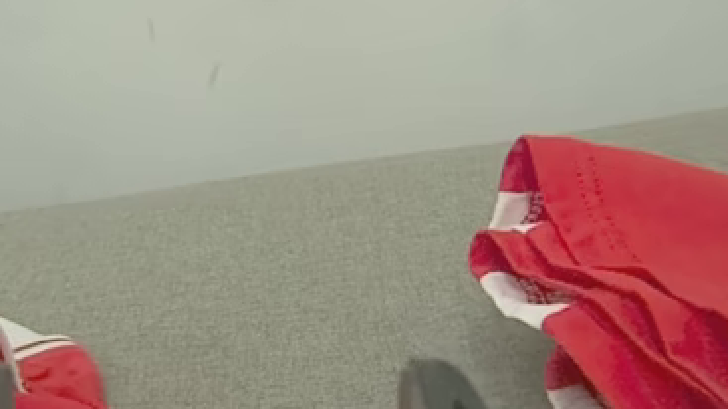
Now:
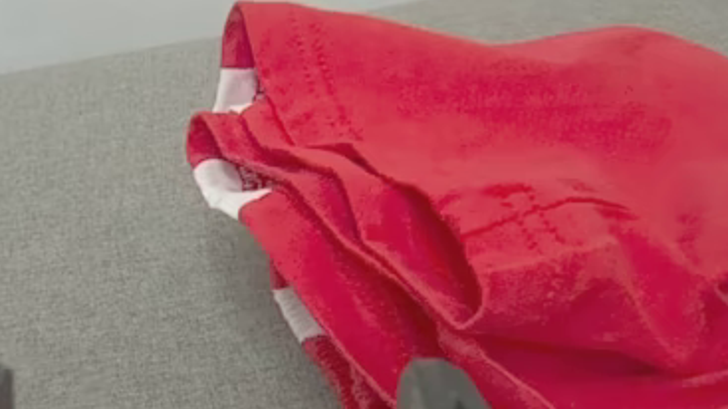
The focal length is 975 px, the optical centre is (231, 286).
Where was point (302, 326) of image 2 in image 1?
out of view
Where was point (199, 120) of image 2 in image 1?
[483, 235]
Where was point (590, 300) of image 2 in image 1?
out of view
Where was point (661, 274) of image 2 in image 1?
out of view
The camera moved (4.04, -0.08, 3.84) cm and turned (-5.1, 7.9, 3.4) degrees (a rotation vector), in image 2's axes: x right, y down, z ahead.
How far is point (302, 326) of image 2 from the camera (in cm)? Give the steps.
In image 1: out of view, so can't triangulate
Estimated depth ~ 23.8 cm
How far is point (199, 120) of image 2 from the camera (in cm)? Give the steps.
In image 1: (483, 235)
Lens distortion: small
With the camera's turn undone = (483, 235) rotated by (5.1, -7.9, -3.4) degrees = (339, 139)
Disparity in x = 339 - 199 = 140 px
Pixels from centre = 339 - 231 = 108 px
Depth = (focal length * move right - pixels from centre * move ahead) / disparity = (975 * 4.04 - 108 * 3.84) / 140 = (3939 - 414.72) / 140 = 3524.28 / 140 = 25.2 cm
